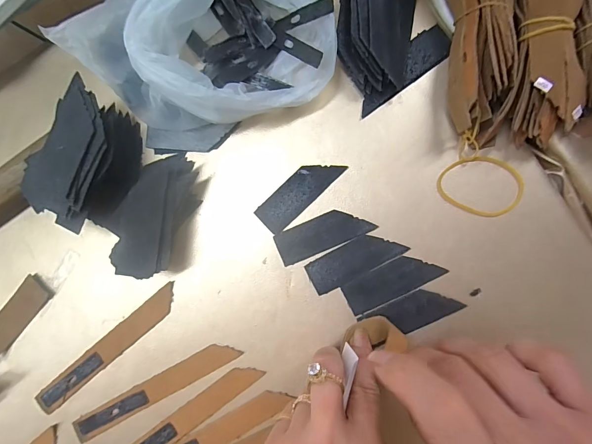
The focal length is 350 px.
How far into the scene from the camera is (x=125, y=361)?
0.803 feet

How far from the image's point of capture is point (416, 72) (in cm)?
23.2

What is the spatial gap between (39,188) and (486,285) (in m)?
0.29

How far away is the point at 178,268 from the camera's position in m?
0.24

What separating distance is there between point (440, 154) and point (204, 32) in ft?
0.60

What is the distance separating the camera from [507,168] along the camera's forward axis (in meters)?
0.23

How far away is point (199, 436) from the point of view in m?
0.24

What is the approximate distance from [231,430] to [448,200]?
0.21 meters

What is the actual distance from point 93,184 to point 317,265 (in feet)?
0.51

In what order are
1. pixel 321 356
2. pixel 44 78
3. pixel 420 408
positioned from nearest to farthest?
pixel 420 408
pixel 321 356
pixel 44 78

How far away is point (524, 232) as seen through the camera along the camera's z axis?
22.2 cm

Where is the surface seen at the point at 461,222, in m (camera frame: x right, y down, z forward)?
(0.109, 0.000, 0.228)

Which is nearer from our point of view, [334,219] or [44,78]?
[334,219]

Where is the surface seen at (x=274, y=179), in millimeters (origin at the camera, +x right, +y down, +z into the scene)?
(-15, -29, 240)

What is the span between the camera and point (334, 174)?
0.24 m

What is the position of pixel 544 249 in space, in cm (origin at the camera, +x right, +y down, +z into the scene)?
(15.7, 1.8, 22.0)

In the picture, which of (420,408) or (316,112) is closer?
(420,408)

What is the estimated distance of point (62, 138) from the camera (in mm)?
216

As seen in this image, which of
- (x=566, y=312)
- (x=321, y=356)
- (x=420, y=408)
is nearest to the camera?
(x=420, y=408)

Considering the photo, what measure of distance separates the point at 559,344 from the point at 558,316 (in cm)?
1.7

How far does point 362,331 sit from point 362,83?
16.2 centimetres

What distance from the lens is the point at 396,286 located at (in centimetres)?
22.9
